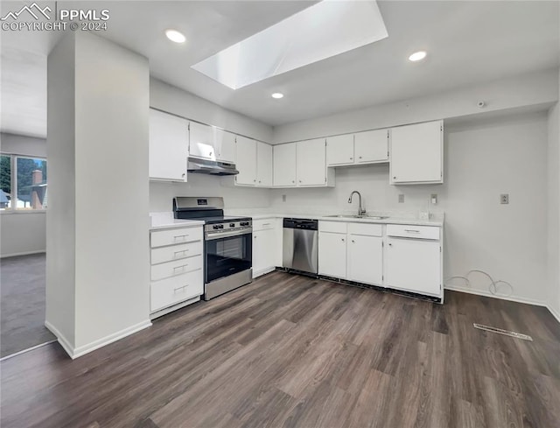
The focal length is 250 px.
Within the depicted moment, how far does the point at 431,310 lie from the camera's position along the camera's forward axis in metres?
2.80

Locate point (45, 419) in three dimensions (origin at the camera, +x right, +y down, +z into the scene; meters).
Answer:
(-1.31, 1.15, 1.39)

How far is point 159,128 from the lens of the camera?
287 cm

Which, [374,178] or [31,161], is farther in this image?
[31,161]

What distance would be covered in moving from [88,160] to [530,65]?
425 cm

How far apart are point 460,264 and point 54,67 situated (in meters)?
5.01

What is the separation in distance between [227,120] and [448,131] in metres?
3.13

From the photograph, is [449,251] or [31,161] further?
[31,161]

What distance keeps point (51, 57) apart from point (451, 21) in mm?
3409

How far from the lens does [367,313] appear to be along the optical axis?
272 cm

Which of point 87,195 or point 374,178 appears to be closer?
point 87,195

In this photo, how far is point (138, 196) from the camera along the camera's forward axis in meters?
2.35

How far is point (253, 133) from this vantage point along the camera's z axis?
4.25 meters

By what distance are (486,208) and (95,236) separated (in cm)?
435

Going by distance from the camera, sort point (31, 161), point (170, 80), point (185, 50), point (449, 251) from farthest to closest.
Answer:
point (31, 161), point (449, 251), point (170, 80), point (185, 50)

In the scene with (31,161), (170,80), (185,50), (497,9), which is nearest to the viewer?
(497,9)

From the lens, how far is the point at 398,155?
3426 mm

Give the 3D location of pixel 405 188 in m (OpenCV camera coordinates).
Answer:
(1.85, -0.37, 3.68)

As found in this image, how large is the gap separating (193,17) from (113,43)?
32.9 inches

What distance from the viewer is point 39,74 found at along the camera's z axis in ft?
9.57

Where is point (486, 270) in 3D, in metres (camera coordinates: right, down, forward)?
(2.69, 0.74, 3.24)

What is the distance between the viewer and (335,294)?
3268mm

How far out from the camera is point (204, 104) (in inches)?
134
